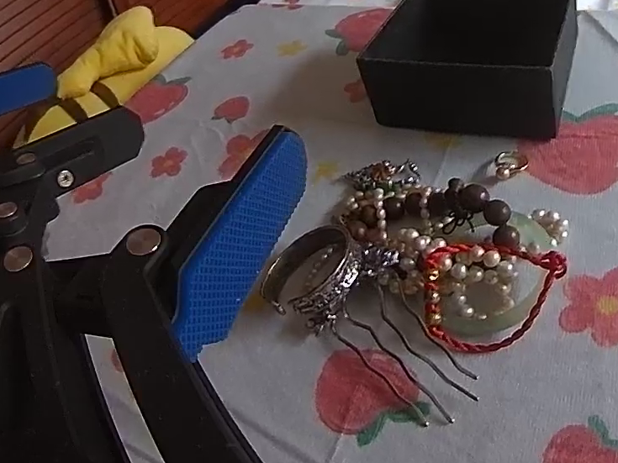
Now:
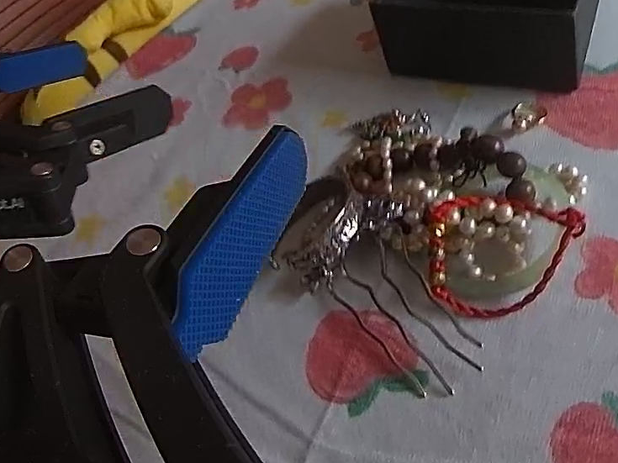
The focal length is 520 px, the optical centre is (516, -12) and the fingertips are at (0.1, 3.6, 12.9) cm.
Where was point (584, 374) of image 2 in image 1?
[570, 400]
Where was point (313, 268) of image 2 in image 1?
[317, 312]
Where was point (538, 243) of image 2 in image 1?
[524, 284]
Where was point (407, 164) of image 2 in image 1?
[399, 212]
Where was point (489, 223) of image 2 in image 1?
[478, 268]
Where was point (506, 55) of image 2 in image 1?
[488, 106]
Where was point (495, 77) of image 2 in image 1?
[479, 127]
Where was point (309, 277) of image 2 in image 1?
[313, 320]
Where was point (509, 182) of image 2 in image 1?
[495, 229]
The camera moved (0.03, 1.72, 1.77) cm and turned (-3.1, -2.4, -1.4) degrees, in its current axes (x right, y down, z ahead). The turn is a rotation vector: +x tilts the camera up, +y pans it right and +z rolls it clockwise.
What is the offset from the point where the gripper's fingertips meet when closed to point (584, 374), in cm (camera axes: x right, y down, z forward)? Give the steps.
Match in image 1: (570, 400)
Lens distortion: too large to triangulate
Depth by eye ≈ 15.5 cm
Right of the camera ≈ 2.6 cm
Down from the camera ≈ 14.6 cm
From the fingertips = (right, down, depth) - fingertips = (2.6, 14.6, 15.5) - (0.1, 3.6, 12.9) = (2.5, 11.0, 2.6) cm
Between the fingers? no
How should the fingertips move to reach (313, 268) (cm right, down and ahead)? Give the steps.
Match in image 1: (317, 312)
Lens distortion: too large to triangulate
Depth by eye ≈ 18.9 cm
Right of the camera ≈ -8.8 cm
Down from the camera ≈ 12.2 cm
From the fingertips = (right, down, depth) - fingertips = (-8.8, 12.2, 18.9) - (0.1, 3.6, 12.9) = (-8.9, 8.6, 6.0) cm
Between the fingers? no
